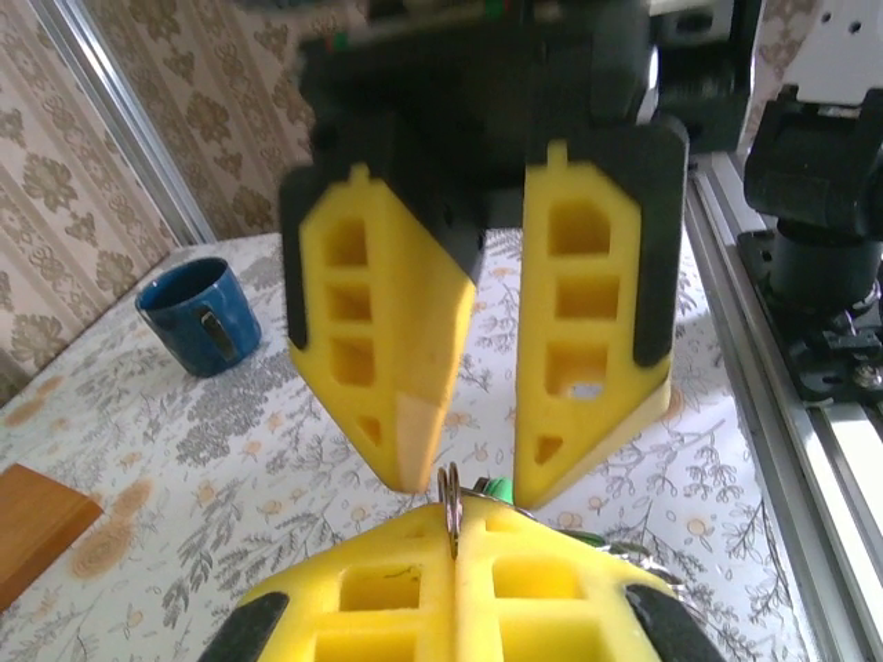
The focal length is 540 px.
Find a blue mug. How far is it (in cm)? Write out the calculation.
Location: (195, 306)
Endpoints: (160, 338), (244, 296)
Size in pixels = √((244 - 160)² + (338 - 296)²) = 94 px
True size ≈ 8.2 cm
Depth = focal length · true size / size in pixels = 540 · 8.2 / 94 = 47.1 cm
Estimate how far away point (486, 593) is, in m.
0.063
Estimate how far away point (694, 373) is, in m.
0.373
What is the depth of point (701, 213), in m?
0.534
